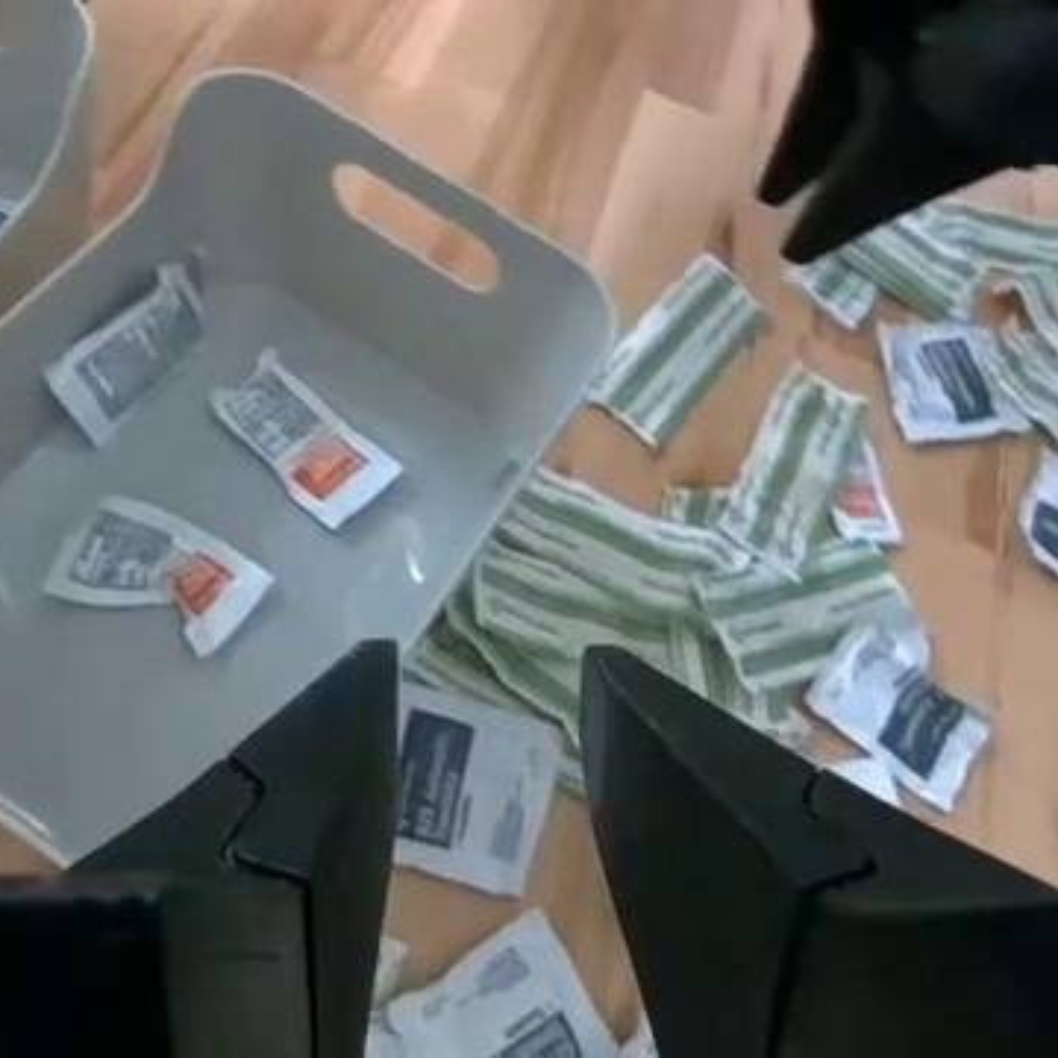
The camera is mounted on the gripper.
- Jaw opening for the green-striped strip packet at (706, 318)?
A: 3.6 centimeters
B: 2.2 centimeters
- A
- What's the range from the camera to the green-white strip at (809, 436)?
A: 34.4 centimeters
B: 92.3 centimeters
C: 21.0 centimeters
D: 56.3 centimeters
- A
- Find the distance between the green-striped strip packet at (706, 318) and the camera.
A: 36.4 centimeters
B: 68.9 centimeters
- A
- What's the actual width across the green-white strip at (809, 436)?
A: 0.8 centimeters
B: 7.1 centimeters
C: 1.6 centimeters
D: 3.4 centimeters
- D
